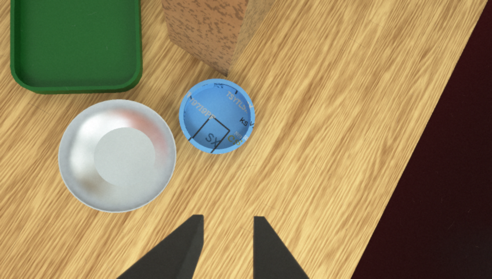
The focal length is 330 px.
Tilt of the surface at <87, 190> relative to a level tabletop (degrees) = 47°
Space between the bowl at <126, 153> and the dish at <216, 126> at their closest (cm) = 1 cm
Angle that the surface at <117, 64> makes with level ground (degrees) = 0°
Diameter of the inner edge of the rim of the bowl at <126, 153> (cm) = 10 cm
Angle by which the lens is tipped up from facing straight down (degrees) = 10°
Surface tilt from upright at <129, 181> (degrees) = 90°
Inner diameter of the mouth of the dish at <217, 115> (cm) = 7 cm
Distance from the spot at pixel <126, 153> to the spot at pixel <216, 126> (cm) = 9 cm
